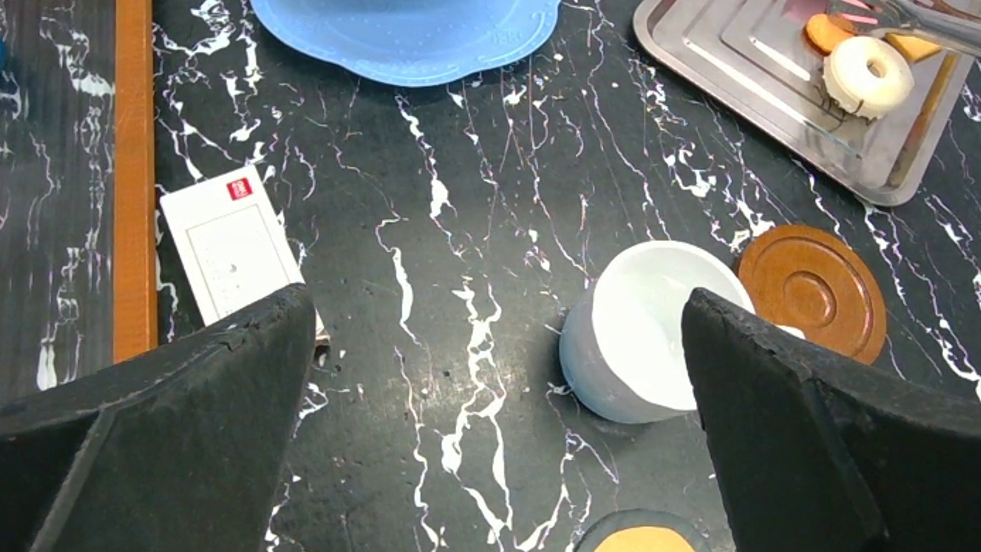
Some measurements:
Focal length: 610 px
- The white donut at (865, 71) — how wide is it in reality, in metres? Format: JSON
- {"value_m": 0.067}
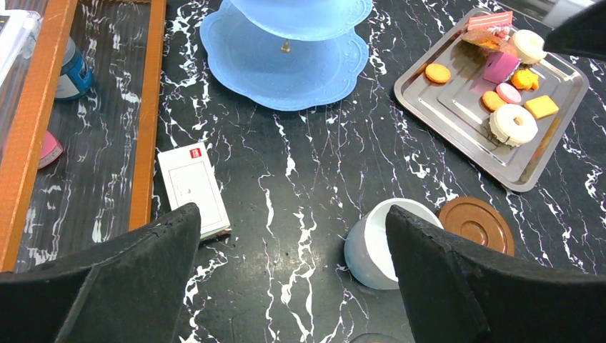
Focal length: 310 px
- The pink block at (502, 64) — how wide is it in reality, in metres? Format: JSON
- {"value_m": 0.046}
